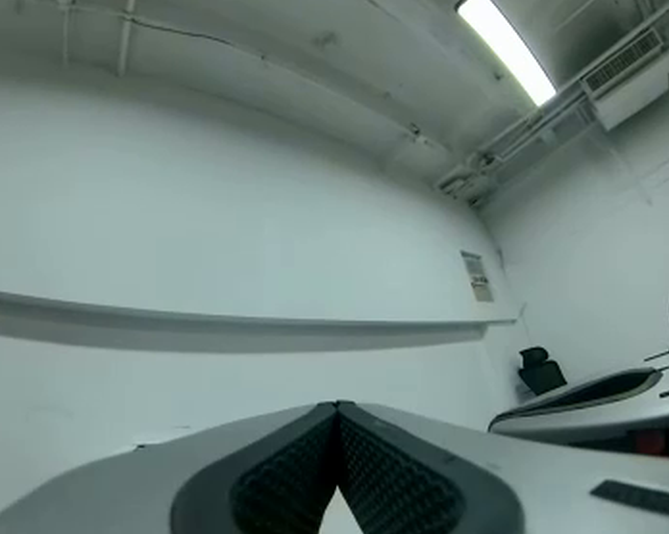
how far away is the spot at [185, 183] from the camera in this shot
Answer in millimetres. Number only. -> 1415
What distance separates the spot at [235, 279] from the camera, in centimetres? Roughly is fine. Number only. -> 137
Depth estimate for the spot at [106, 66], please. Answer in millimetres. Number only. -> 1366
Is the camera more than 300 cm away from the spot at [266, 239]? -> no
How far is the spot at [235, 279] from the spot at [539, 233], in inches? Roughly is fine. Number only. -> 127
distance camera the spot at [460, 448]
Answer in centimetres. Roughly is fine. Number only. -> 7
